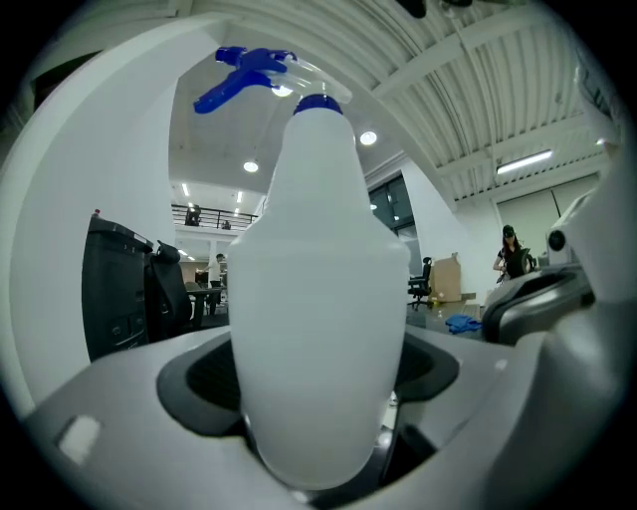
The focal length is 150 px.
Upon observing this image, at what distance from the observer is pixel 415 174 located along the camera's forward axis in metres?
3.90

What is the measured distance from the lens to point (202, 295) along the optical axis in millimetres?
812

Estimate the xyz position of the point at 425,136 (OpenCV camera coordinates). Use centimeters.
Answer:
(141.8, -155.1, 143.3)

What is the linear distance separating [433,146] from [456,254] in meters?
2.85

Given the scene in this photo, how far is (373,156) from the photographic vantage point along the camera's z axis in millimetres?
4706

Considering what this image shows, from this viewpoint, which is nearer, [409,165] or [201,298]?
[201,298]

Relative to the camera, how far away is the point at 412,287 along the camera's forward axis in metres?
2.94

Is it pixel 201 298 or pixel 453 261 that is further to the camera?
pixel 453 261

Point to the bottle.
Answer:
(317, 300)

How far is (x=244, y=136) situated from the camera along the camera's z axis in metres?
3.76

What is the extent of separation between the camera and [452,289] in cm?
304.3

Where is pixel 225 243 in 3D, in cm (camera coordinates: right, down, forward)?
(-326.4, -36.9, 479.8)

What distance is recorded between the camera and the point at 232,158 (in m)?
4.50

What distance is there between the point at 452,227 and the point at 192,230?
7.60m

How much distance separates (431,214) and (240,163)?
664.9 cm

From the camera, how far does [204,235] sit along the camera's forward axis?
167.86 inches

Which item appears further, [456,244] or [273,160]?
[273,160]

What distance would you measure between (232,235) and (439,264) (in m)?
6.45
